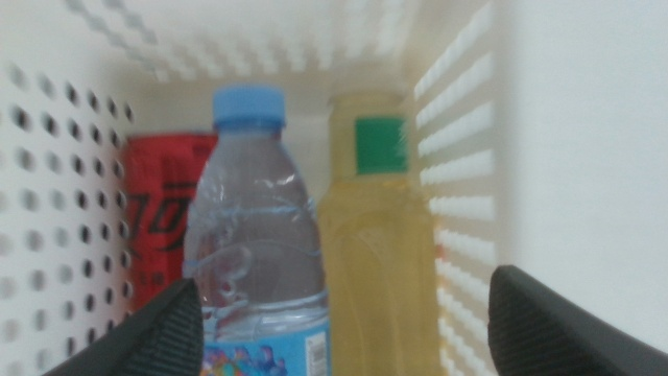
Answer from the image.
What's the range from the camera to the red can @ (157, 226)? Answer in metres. roughly 0.255 m
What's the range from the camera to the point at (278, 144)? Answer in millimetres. roughly 203 mm
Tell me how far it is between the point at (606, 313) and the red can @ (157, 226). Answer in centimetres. roughly 25.8 cm
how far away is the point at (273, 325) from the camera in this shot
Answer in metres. roughly 0.181 m
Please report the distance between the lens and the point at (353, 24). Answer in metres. roughly 0.235 m
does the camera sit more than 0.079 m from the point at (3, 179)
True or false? true
